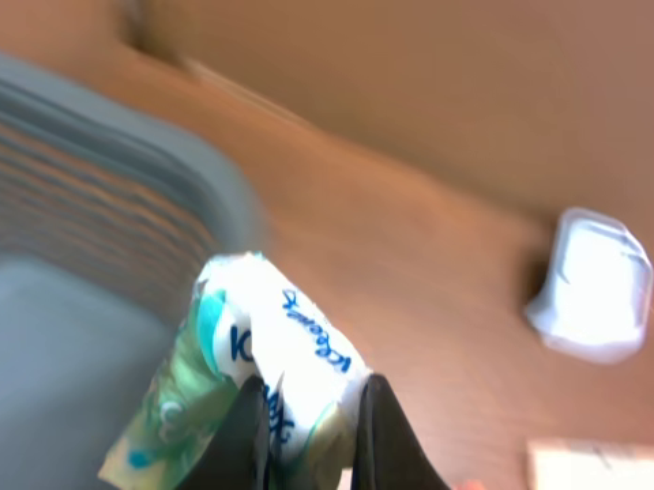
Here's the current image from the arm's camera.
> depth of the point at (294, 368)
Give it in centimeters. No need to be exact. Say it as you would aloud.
Nine centimetres
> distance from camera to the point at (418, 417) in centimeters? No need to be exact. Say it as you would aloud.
Forty-eight centimetres
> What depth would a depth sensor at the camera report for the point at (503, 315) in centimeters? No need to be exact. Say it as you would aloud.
Fifty-six centimetres
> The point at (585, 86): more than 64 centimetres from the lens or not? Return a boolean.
False
